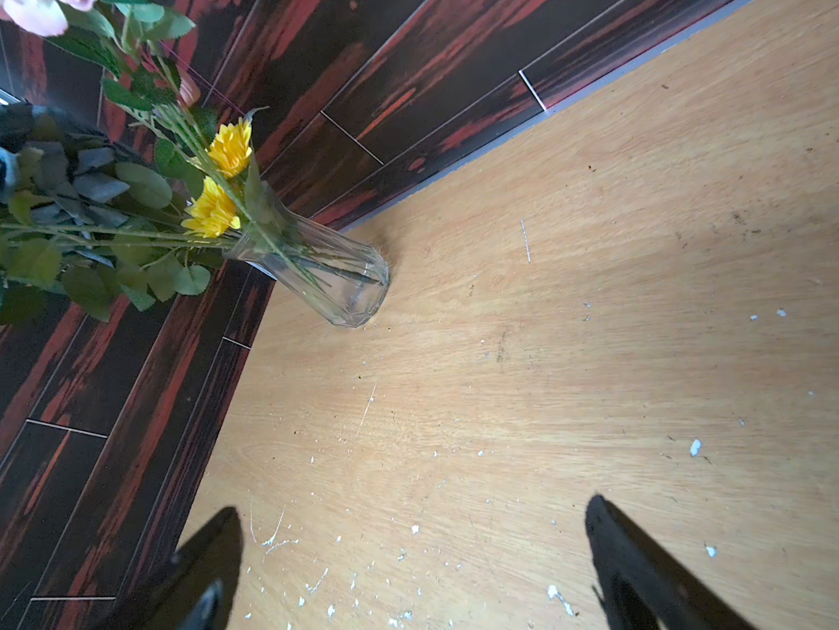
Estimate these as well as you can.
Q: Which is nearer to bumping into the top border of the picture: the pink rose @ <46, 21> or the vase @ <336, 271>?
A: The pink rose
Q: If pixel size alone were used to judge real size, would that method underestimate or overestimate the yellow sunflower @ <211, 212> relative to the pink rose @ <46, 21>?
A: Underestimate
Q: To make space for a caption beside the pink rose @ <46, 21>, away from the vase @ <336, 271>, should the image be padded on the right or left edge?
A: Left
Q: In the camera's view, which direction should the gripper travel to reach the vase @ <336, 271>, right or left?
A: Left
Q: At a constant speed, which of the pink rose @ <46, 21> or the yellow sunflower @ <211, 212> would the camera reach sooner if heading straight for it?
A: The pink rose
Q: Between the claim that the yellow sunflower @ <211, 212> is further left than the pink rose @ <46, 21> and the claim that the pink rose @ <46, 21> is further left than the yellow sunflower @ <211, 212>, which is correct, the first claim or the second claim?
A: The second claim
